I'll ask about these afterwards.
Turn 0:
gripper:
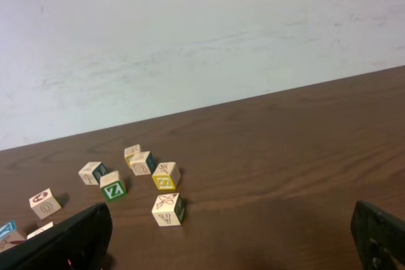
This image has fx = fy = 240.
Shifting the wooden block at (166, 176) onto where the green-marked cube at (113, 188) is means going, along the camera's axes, 8 cm left, 2 cm down and 0 cm forward.
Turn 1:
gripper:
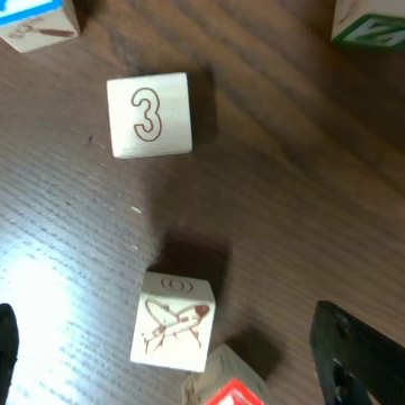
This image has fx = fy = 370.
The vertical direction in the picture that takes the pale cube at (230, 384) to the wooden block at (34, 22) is up.
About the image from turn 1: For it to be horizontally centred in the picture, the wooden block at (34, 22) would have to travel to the right.
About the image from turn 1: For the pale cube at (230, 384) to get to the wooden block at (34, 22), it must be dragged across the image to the left.
